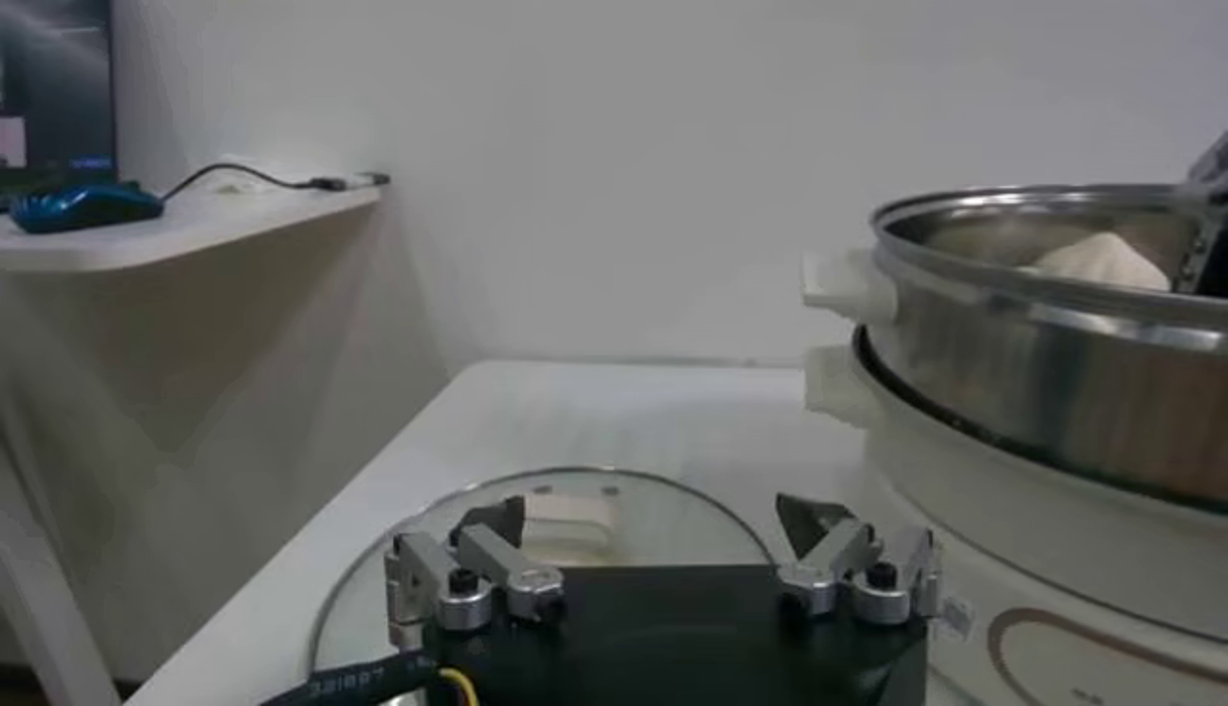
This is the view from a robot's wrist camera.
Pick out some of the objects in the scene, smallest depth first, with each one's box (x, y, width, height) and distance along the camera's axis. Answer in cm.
- stainless steel steamer basket: [867, 184, 361, 328]; 21.7 cm
- white electric steamer pot: [804, 188, 424, 518]; 24.8 cm
- glass pot lid: [309, 468, 462, 202]; 35.7 cm
- blue computer mouse: [10, 184, 155, 50]; 48.3 cm
- black monitor: [0, 0, 117, 201]; 70.7 cm

